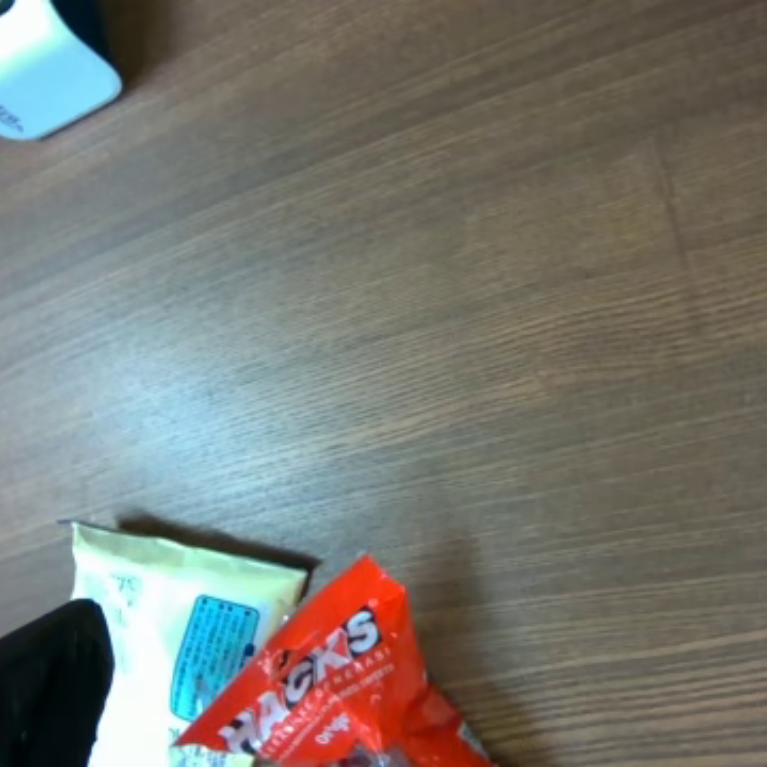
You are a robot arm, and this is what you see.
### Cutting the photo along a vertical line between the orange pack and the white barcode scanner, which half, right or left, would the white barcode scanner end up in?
left

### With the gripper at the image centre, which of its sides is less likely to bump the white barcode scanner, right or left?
right

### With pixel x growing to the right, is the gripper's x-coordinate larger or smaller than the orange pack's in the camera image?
larger

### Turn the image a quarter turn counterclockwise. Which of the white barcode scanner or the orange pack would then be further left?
the white barcode scanner

